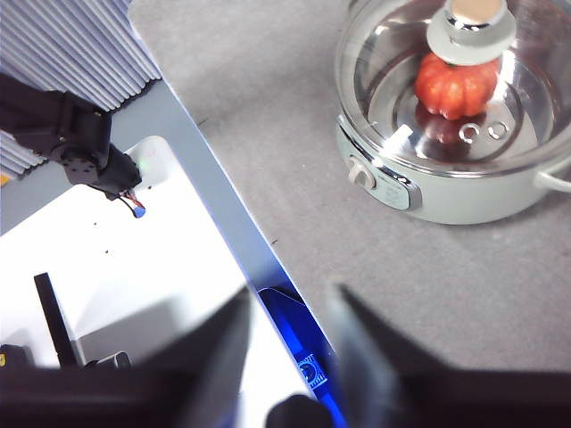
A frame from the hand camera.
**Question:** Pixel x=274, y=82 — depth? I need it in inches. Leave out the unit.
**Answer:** 22.9

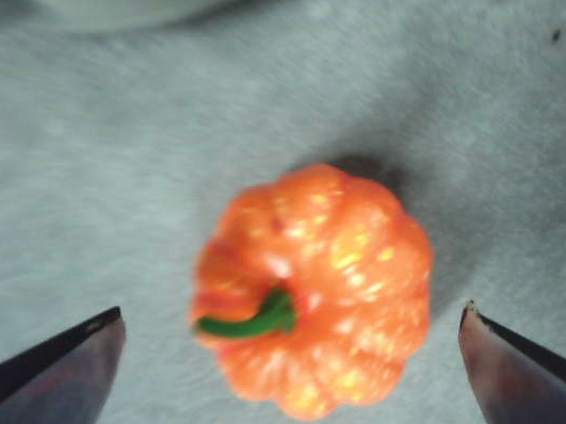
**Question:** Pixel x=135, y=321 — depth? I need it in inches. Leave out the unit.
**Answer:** 8.2

